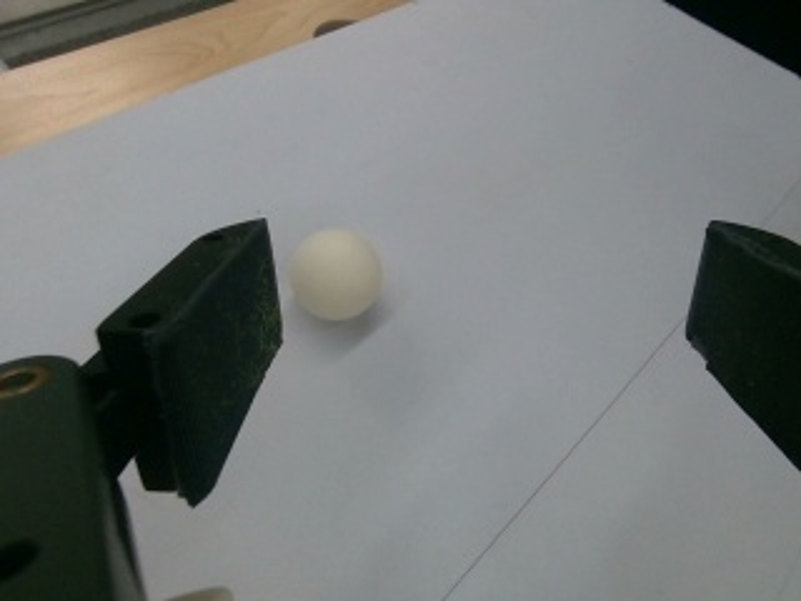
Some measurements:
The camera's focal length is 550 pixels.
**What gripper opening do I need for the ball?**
0.038 meters.

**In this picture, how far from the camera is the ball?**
0.223 meters.

